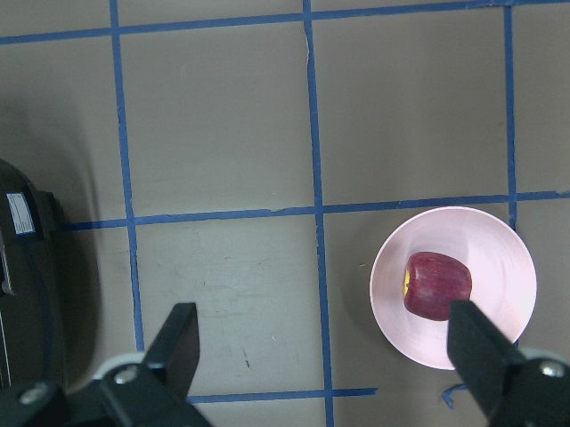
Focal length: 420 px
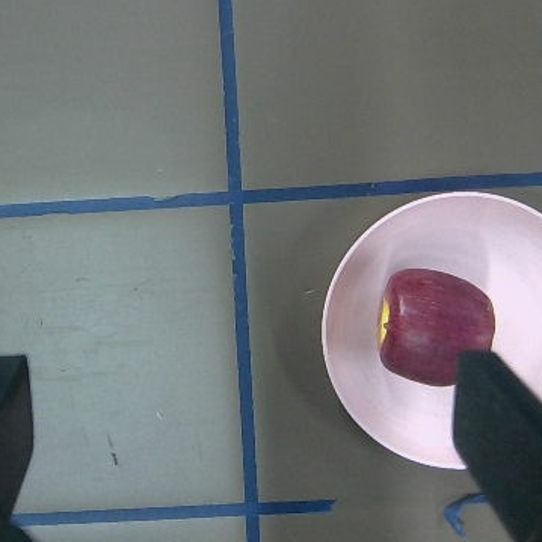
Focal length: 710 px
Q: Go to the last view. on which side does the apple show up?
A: Right.
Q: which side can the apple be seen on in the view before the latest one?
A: Right.
